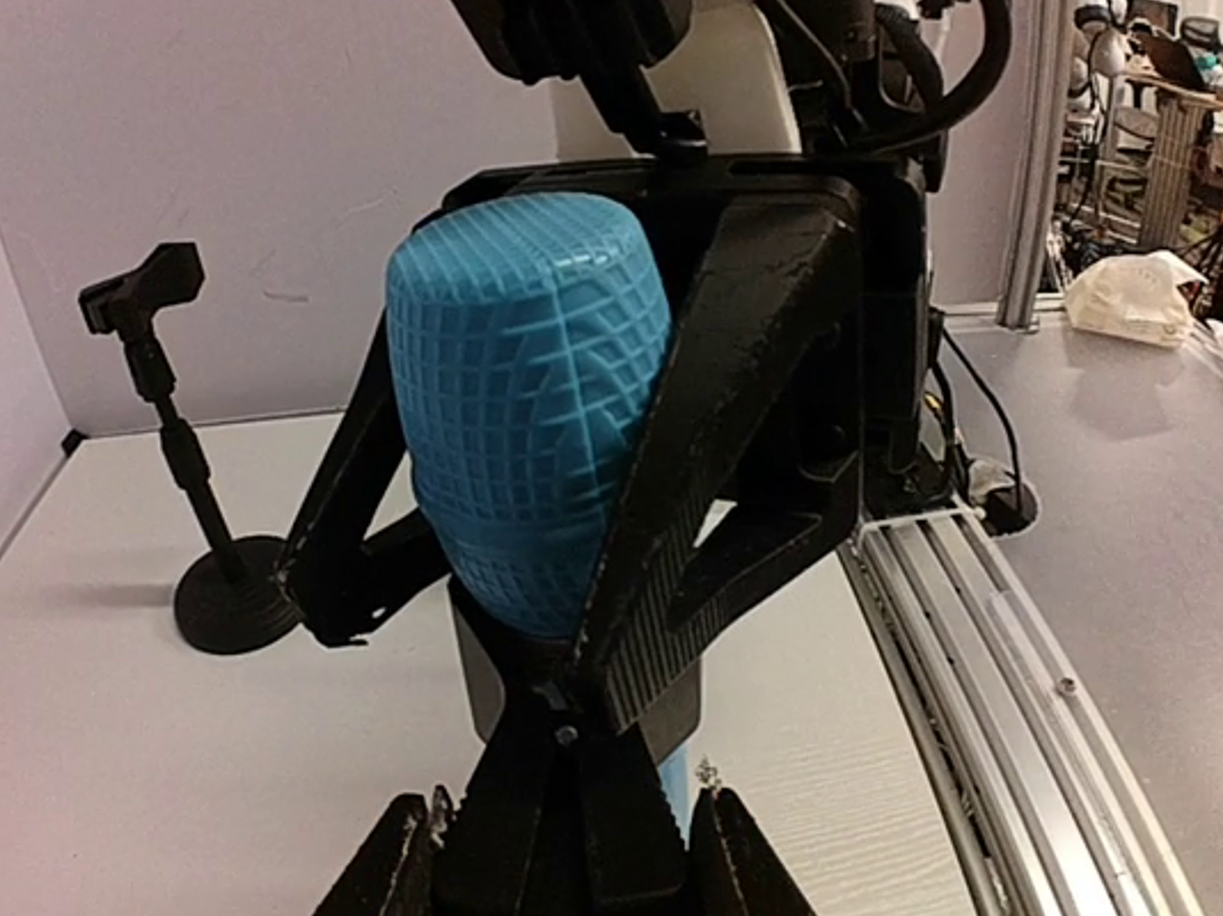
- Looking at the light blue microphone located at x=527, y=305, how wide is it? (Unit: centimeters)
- 3 cm
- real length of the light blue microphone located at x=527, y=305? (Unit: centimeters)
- 6 cm
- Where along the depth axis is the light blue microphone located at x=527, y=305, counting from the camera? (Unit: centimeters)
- 9 cm
